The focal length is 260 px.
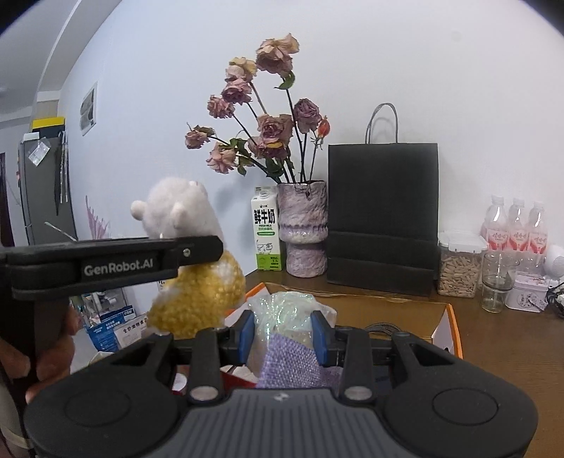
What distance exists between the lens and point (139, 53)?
3.045 feet

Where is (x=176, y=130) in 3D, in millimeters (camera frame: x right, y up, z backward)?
(-434, 507, -926)

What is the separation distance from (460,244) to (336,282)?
0.310m

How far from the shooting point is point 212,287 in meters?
0.173

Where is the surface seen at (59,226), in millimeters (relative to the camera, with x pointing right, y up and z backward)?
(-2167, 272, -1844)

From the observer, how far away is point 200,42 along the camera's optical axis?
0.738 metres

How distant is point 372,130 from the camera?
0.581 m

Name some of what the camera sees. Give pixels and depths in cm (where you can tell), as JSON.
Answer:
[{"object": "crinkly plastic bag", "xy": [282, 314]}, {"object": "cardboard box", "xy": [442, 329], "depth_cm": 32.8}]

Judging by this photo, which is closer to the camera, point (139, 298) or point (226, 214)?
point (226, 214)

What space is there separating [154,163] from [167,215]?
1.099 meters

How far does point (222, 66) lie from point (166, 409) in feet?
3.254

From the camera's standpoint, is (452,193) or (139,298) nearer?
(452,193)

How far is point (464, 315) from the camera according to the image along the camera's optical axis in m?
0.421

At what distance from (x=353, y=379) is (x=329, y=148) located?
0.572m

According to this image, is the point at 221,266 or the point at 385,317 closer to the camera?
the point at 221,266

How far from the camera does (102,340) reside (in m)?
1.268

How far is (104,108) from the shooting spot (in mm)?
1212

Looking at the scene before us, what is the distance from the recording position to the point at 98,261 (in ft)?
0.286
